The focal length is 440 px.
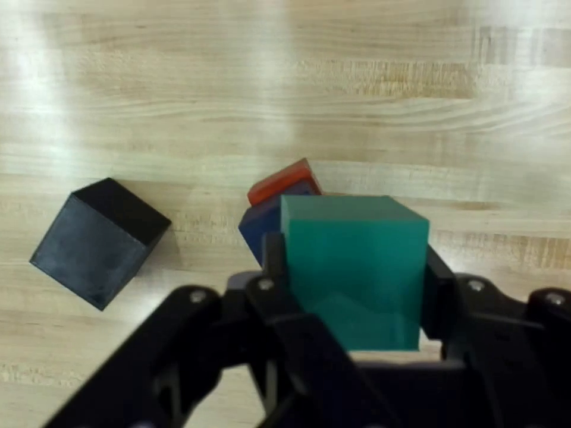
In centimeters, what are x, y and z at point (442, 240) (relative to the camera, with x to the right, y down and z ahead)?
(13.1, 2.2, 37.1)

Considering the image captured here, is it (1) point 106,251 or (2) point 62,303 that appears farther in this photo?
(2) point 62,303

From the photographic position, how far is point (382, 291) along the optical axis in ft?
0.467

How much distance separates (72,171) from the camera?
1.220 feet

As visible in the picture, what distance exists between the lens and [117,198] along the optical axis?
0.344 metres

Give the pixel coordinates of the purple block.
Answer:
[259,229]

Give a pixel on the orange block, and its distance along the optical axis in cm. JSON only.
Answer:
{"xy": [281, 181], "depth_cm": 31.6}

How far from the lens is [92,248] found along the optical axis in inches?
12.26

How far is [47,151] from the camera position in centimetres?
36.9

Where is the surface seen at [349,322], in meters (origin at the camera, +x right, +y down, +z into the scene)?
(0.021, 0.036, 0.144)

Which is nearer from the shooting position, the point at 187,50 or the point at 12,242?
the point at 187,50

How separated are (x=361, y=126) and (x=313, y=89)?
4.8cm

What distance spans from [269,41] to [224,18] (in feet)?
0.128

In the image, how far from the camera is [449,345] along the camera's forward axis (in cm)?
12.8

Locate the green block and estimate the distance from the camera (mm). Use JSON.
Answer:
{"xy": [355, 267], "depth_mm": 141}

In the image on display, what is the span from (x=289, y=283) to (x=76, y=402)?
0.243 feet

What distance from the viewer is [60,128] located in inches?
14.30

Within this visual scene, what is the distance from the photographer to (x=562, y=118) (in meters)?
0.344

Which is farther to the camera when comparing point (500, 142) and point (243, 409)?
point (243, 409)

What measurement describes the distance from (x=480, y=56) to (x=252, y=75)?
0.570 feet
